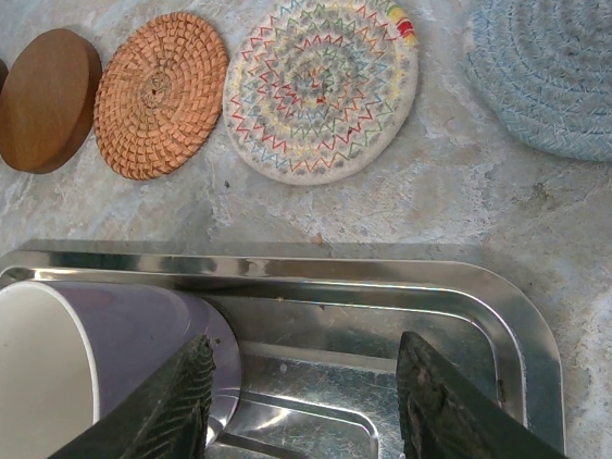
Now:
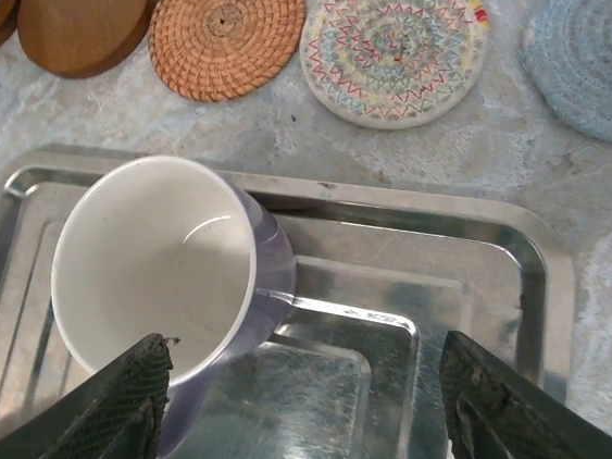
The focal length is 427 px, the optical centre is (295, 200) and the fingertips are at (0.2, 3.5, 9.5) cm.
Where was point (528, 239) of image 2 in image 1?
[492, 309]
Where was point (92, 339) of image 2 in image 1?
out of view
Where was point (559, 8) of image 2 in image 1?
out of view
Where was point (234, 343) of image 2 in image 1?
out of view
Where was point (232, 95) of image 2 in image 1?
[166, 169]
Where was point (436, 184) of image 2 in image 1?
[381, 243]
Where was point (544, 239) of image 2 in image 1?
[511, 308]
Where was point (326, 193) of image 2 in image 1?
[258, 270]
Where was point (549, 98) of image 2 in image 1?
[500, 116]
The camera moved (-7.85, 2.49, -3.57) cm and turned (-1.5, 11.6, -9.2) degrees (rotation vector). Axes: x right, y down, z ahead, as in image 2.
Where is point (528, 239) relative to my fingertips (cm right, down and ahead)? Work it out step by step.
In image 1: (492, 309)
Lens distortion: small
Corrected for the turn = (492, 309) rotated by (1.5, -11.6, 9.2) degrees = (377, 312)
Disparity in x = 377 - 528 = -151 px
Pixels from centre = 377 - 295 = 82 px
Depth = (focal length · move right - pixels from centre · move ahead) / disparity = (427 · (-7.85) - 82 · (-3.57)) / (-151) = (-3351.95 - (-292.74)) / (-151) = -3059.21 / (-151) = 20.3 cm
Right of the camera = (x - centre x) · depth / focal length = (528 - 295) · 20.3 / 427 = 11.1 cm
Down from the camera = (y - centre y) · depth / focal length = (239 - 200) · 20.3 / 427 = 1.9 cm
Offset = (right, down, depth) - fingertips = (11.1, 1.9, 20.3) - (0.2, 3.5, 9.5) = (10.9, -1.6, 10.8) cm
Is that point where the fingertips would close? no
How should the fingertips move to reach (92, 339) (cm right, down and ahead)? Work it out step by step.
In image 1: out of view, so can't triangulate
Depth ≈ 17.0 cm
Right of the camera = (x - centre x) · depth / focal length = (92 - 295) · 17.0 / 427 = -8.1 cm
Down from the camera = (y - centre y) · depth / focal length = (339 - 200) · 17.0 / 427 = 5.5 cm
Offset = (right, down, depth) - fingertips = (-8.1, 5.5, 17.0) - (0.2, 3.5, 9.5) = (-8.3, 2.0, 7.5) cm
Is that point where the fingertips would close? no
